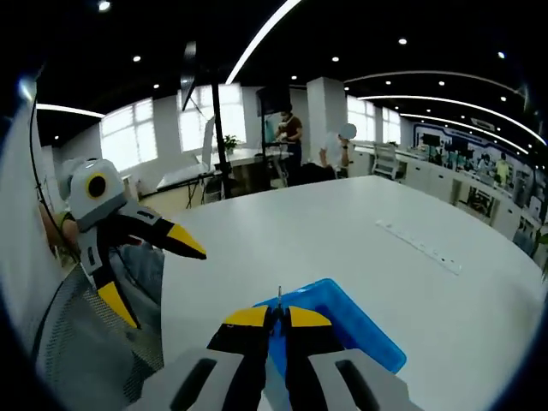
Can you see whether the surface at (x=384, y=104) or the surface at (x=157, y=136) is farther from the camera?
the surface at (x=384, y=104)
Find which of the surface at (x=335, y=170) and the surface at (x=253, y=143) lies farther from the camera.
the surface at (x=253, y=143)
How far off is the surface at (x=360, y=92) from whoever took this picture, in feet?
12.1 feet
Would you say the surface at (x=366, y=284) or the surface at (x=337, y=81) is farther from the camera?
the surface at (x=337, y=81)
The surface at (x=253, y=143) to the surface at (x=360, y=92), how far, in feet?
10.8 feet
